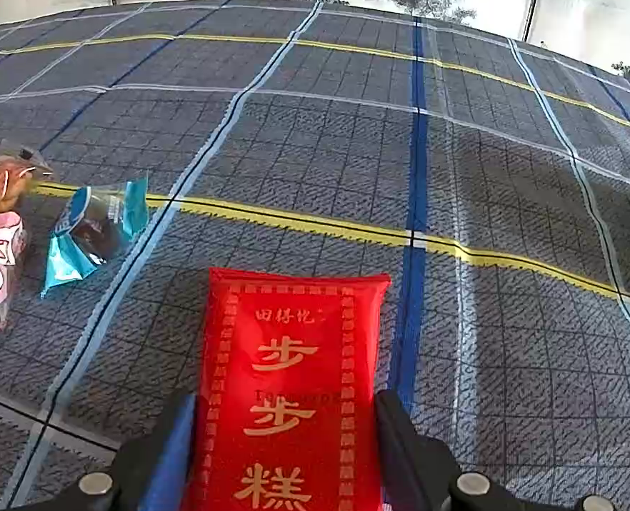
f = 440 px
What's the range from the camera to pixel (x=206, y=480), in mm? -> Pixel (x=206, y=480) sits about 95mm away.
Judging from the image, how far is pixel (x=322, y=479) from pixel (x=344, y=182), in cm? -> About 14cm.
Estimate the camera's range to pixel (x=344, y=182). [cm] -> I'd estimate 20cm.
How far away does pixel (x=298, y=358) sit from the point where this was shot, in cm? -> Estimated at 12cm.
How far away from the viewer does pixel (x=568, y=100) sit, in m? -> It's about 0.31m away.
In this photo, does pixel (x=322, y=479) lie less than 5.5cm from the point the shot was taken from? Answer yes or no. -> No.
